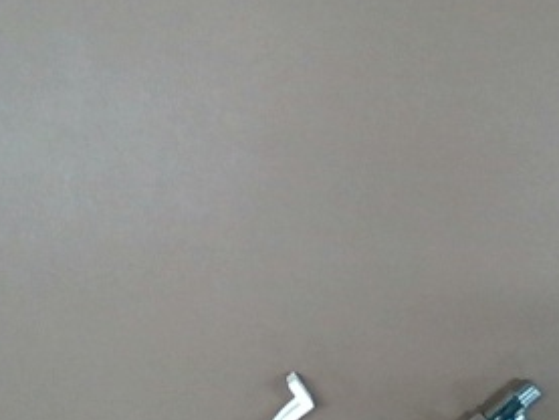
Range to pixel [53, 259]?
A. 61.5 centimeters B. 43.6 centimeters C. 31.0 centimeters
A.
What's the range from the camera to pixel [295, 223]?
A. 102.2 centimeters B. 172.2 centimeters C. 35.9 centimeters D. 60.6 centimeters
D.
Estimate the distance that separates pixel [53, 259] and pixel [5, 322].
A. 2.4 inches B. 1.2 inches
A.
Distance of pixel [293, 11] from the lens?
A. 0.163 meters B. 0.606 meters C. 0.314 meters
B.
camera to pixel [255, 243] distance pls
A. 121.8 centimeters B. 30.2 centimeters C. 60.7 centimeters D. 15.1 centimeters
C.
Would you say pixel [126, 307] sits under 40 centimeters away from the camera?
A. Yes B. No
B.
